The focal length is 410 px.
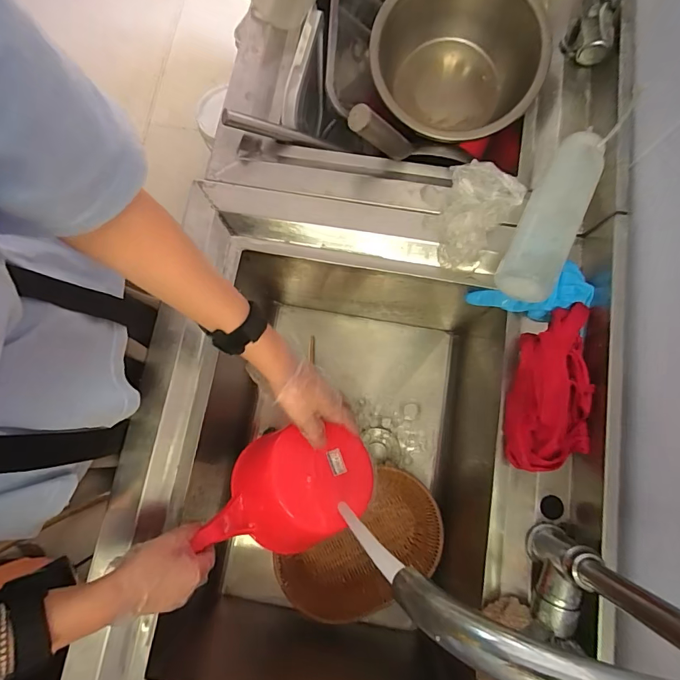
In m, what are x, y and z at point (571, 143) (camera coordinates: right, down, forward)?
(0.292, -0.248, 0.515)

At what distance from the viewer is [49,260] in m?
0.38

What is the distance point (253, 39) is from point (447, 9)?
30.5 cm

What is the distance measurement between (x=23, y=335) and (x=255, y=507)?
307 mm

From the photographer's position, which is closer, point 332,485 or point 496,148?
point 332,485

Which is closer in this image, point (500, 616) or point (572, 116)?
point (500, 616)

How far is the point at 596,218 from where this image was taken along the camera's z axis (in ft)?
1.77

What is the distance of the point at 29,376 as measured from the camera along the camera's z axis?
0.34 metres

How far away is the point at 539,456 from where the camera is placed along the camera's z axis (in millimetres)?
467

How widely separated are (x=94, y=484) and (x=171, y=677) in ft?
0.78

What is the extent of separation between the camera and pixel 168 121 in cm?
149.7

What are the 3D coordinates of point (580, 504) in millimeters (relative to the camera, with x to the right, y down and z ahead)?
(283, 193, 481)

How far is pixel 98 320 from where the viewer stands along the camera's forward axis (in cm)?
40.9

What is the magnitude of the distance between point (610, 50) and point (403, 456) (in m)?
0.69

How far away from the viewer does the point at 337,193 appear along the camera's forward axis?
570 millimetres

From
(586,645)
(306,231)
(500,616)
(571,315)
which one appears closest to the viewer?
(586,645)

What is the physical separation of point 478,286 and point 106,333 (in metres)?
0.46

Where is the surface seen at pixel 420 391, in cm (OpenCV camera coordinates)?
(15.2, 9.8, 77.4)

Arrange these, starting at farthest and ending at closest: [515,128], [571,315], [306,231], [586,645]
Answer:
1. [515,128]
2. [306,231]
3. [571,315]
4. [586,645]

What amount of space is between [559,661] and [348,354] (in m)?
0.64

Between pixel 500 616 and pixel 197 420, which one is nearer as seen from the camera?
pixel 500 616

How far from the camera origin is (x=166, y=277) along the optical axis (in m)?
0.34

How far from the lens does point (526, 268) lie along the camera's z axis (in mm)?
473
